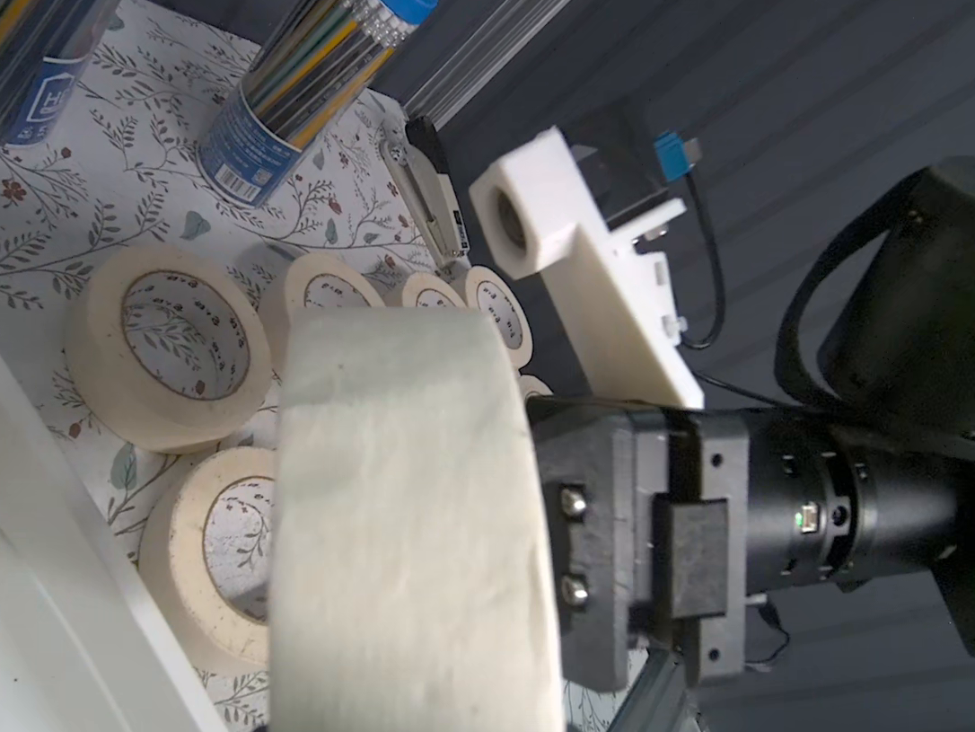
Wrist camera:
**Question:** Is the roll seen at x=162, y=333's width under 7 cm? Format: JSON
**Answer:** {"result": false}

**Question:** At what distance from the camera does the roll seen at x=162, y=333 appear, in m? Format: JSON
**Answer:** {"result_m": 0.385}

